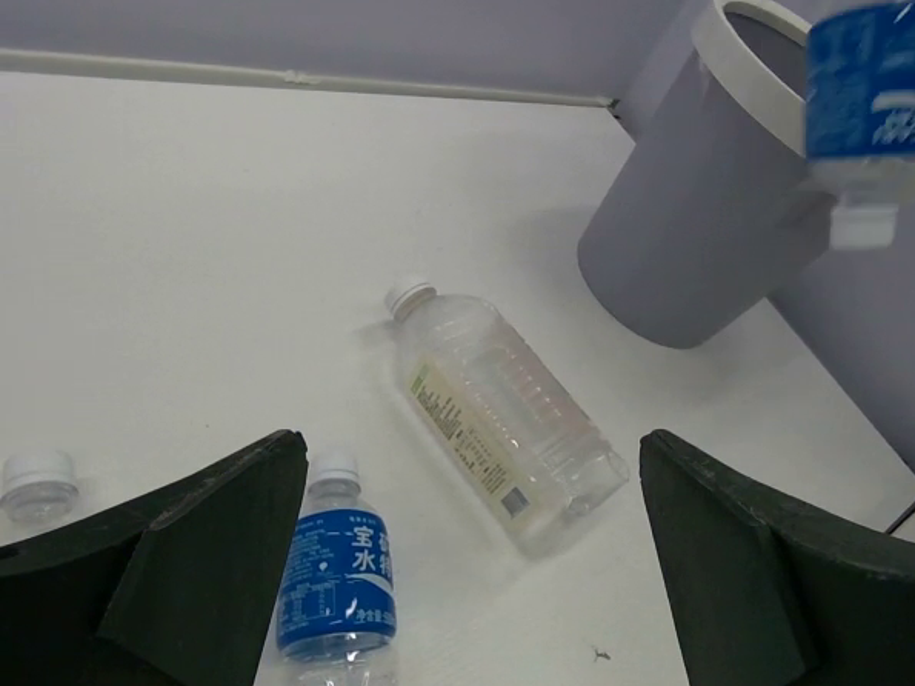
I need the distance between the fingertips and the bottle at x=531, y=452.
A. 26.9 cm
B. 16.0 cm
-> A. 26.9 cm
